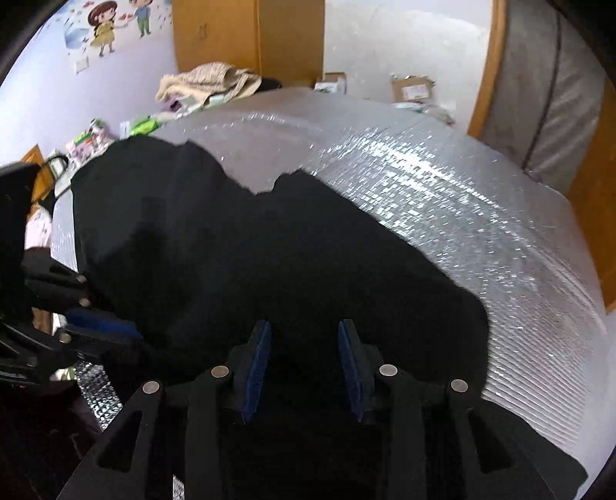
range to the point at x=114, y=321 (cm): 11.2
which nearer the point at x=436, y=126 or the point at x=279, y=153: point at x=279, y=153
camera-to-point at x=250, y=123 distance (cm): 37.2
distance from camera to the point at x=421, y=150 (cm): 32.0
